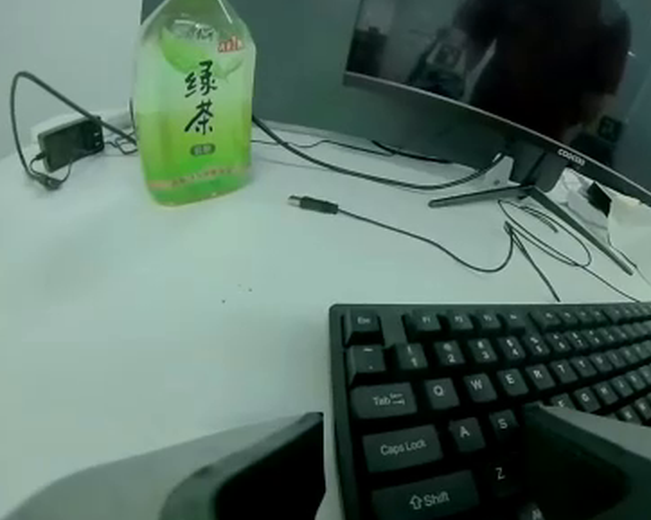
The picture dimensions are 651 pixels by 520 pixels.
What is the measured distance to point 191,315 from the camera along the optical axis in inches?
6.33

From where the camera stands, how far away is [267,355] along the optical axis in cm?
14.3

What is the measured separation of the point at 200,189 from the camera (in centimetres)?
24.8

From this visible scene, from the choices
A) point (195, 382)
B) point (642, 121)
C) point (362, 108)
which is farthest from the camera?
point (362, 108)

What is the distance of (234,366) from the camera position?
0.137 metres

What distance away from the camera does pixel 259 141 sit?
40.1cm

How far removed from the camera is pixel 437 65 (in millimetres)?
260

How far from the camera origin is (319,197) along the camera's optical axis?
27.6 cm

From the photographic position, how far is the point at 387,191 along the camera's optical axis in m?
0.306

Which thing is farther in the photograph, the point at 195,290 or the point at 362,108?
the point at 362,108

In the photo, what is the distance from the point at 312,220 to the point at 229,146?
3.85 inches

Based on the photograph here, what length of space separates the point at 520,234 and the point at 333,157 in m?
0.273

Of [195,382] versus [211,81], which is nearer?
[195,382]

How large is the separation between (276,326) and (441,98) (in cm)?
30.2

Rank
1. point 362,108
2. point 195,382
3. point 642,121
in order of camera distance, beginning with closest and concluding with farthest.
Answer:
point 195,382
point 642,121
point 362,108

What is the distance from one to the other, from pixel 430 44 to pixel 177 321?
1.139 feet

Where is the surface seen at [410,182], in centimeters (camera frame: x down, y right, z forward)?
(-10.5, 10.8, 34.4)

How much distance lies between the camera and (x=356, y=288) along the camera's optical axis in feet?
0.602

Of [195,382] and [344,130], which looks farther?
[344,130]

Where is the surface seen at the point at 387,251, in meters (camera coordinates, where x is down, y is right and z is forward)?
(-0.008, 0.049, 0.217)

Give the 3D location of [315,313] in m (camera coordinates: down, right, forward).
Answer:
(0.032, -0.007, 0.166)

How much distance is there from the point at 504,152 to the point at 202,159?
1.382 feet

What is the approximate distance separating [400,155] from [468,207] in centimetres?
18.2
